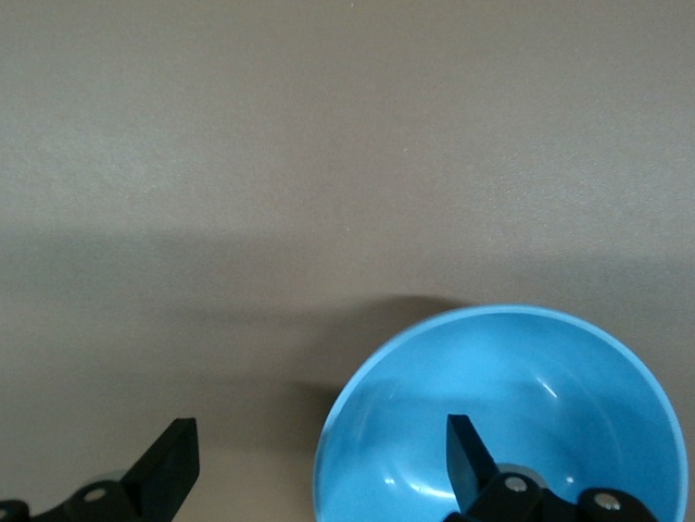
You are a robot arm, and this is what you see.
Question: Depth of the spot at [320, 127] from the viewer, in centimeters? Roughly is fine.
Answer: 19

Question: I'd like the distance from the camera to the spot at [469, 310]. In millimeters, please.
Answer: 147

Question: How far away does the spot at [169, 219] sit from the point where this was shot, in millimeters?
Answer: 197

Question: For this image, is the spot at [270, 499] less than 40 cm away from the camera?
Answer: yes

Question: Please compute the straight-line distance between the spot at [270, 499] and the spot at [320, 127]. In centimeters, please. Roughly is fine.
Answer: 18

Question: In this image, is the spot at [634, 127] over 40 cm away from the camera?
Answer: no

